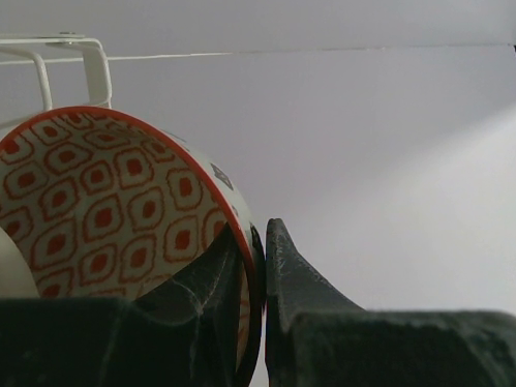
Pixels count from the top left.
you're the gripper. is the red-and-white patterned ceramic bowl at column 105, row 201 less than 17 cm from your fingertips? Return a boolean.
True
